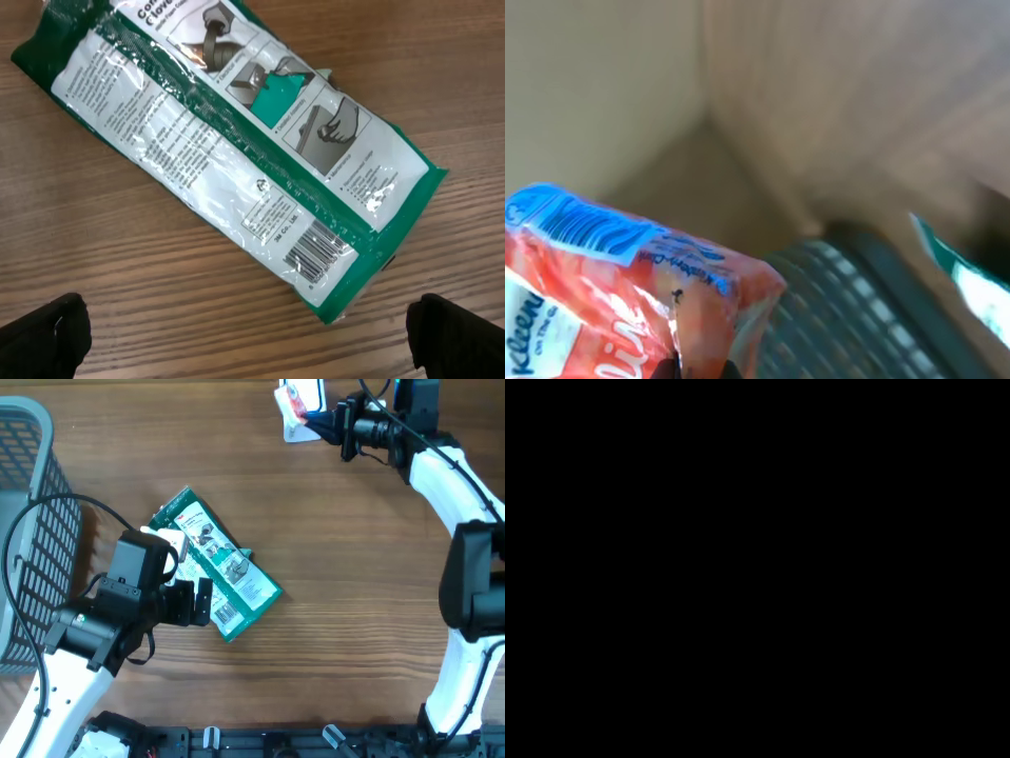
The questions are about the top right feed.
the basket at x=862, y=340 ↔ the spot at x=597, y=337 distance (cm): 46
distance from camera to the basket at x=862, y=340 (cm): 52
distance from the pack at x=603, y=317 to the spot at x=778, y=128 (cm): 50
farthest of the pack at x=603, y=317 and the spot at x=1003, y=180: spot at x=1003, y=180
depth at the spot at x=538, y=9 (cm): 33
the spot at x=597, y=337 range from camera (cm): 11
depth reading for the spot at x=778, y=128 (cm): 59
